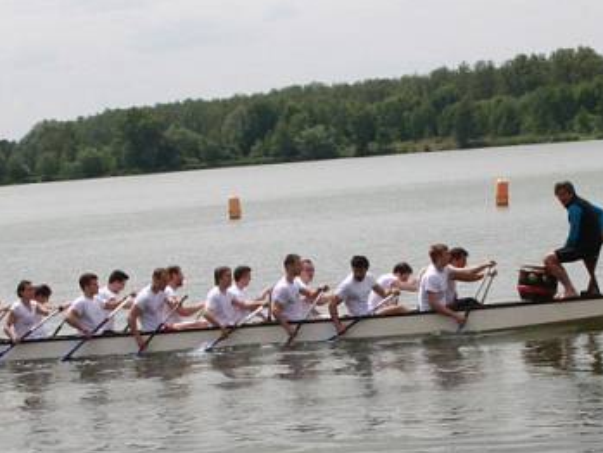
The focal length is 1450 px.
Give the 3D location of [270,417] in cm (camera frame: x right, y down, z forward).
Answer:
(-34, 208, 1578)

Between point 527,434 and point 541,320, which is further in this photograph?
point 541,320

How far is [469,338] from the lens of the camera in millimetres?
20357

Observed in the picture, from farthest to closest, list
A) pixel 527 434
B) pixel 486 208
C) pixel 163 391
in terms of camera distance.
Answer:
pixel 486 208
pixel 163 391
pixel 527 434

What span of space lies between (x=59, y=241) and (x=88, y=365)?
41.4 m

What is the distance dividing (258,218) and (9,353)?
1790 inches

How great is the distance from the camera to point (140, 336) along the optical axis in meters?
21.6

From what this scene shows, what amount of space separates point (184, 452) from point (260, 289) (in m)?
21.3

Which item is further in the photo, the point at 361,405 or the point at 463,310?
the point at 463,310

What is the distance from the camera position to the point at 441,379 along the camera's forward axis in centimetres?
1739

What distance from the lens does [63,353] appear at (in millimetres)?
21913

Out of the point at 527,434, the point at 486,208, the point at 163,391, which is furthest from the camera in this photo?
the point at 486,208

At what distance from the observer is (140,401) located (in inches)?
702

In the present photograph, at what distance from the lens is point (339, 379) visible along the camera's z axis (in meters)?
18.0

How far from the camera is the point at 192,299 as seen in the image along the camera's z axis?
32.8m

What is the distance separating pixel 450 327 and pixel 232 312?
3.32m

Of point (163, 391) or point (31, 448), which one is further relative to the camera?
point (163, 391)

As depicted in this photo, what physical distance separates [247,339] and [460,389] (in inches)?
218

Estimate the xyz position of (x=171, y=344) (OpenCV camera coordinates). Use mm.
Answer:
(-1934, 1765, 21608)

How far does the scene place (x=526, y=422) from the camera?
47.2 ft

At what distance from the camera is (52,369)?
21337mm

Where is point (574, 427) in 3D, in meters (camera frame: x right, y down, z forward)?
(2.61, 1.93, 13.91)

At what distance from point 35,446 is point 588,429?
5789 millimetres
